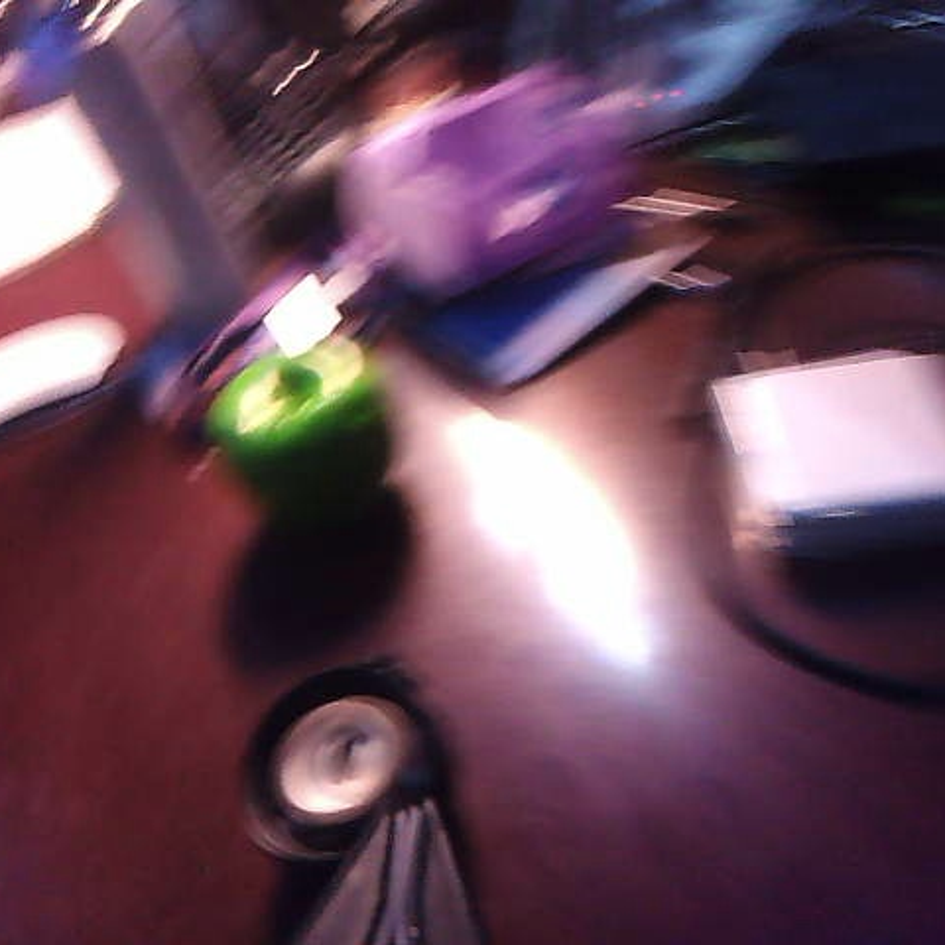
If the picture were flipped upside down, would the cap located at column 337, row 766 be above the apple located at column 300, row 416?
=> yes
Measuring distance in pixels from the image's bottom edge, which of the cap located at column 337, row 766 or the apple located at column 300, row 416 is closer?
=> the cap
